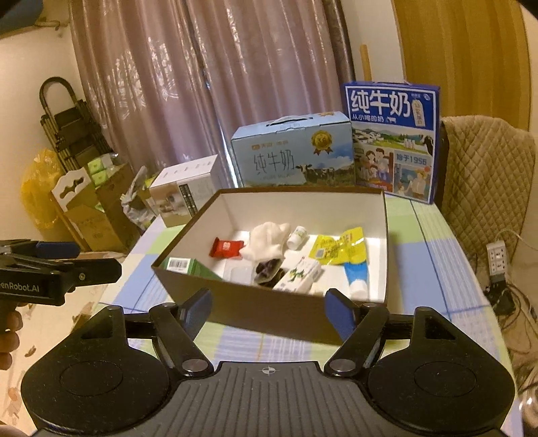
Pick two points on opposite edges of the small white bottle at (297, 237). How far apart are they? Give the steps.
True size ~ 5.4 cm
Edge pixels: (289, 248), (305, 228)
Apparent size = sqrt((305 - 289)**2 + (248 - 228)**2) = 26 px
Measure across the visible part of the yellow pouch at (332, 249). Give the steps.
True size ~ 11.1 cm
Edge pixels: (308, 254), (365, 244)
Apparent size = sqrt((365 - 308)**2 + (254 - 244)**2) = 58 px
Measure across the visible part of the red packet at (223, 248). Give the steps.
True size ~ 6.2 cm
Edge pixels: (211, 247), (240, 251)
Apparent size = sqrt((240 - 211)**2 + (251 - 247)**2) = 29 px
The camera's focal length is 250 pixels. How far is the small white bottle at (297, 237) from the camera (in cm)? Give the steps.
Distance = focal length * true size / apparent size = 250 * 5.4 / 26 = 51.9 cm
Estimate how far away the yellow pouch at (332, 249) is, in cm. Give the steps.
Distance = focal length * true size / apparent size = 250 * 11.1 / 58 = 47.8 cm
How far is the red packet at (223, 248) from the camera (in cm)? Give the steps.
Distance = focal length * true size / apparent size = 250 * 6.2 / 29 = 53.4 cm
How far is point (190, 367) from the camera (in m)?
0.056
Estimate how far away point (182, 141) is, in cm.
155.8
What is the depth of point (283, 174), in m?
0.580
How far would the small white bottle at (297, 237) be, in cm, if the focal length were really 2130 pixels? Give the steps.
Distance = focal length * true size / apparent size = 2130 * 5.4 / 26 = 442.4 cm
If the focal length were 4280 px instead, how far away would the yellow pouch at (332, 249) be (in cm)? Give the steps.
Distance = focal length * true size / apparent size = 4280 * 11.1 / 58 = 819.1 cm
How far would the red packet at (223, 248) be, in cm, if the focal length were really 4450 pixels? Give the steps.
Distance = focal length * true size / apparent size = 4450 * 6.2 / 29 = 951.4 cm
